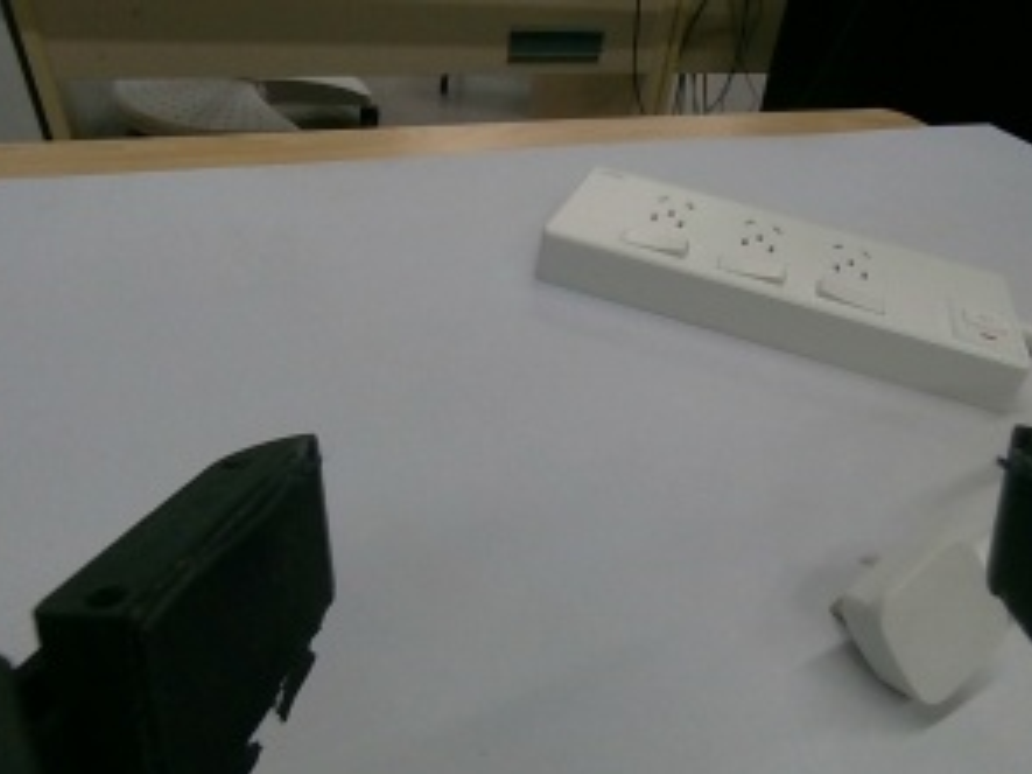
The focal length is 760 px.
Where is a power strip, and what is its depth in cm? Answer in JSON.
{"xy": [883, 309], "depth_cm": 32.0}
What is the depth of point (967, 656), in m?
0.197
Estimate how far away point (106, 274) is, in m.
0.303
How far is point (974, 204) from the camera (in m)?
0.506
